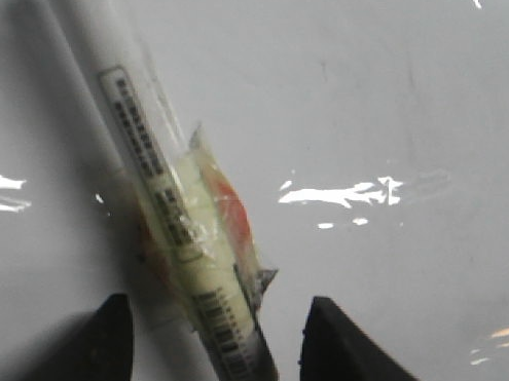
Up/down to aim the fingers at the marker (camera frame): Up.
